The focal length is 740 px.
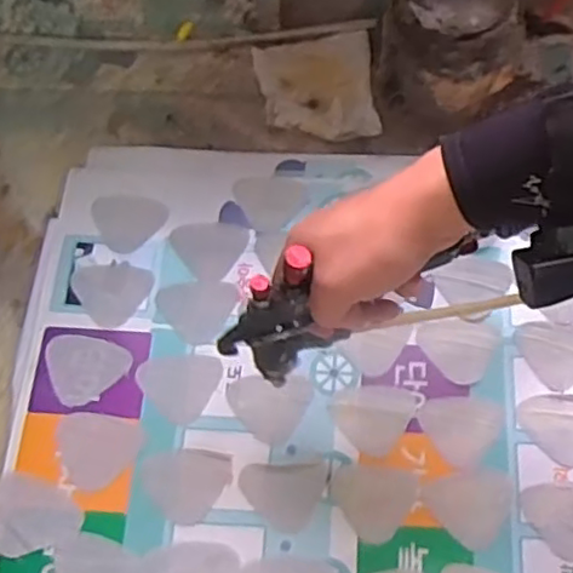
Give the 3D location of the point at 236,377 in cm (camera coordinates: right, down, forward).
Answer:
(-3.9, 7.2, 58.8)

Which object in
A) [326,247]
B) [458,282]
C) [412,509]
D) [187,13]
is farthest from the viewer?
[187,13]

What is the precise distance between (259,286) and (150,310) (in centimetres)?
21.4

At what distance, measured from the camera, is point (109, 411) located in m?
0.574

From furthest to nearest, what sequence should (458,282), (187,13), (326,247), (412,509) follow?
(187,13)
(458,282)
(412,509)
(326,247)

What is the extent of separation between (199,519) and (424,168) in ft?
1.020

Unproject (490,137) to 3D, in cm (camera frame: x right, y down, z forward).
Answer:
(10.2, -7.4, 36.9)

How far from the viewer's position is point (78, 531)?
538 mm

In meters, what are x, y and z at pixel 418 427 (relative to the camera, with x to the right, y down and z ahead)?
(0.103, 0.109, 0.567)

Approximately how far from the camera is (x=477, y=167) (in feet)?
1.216

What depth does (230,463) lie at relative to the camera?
558 millimetres

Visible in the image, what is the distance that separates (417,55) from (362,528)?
371 millimetres

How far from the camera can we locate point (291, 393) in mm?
582

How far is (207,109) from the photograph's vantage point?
0.691 meters

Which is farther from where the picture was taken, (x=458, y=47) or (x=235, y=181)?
(x=235, y=181)

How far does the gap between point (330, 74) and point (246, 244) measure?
18.9 centimetres

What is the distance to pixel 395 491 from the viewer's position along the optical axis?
54.6 cm

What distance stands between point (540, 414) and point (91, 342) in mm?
357

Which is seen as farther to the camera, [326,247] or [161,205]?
[161,205]

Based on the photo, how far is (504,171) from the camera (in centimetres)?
36.7

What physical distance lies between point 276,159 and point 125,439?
27.4 cm

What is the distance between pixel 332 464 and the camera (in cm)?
55.5

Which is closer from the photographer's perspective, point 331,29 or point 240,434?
point 240,434
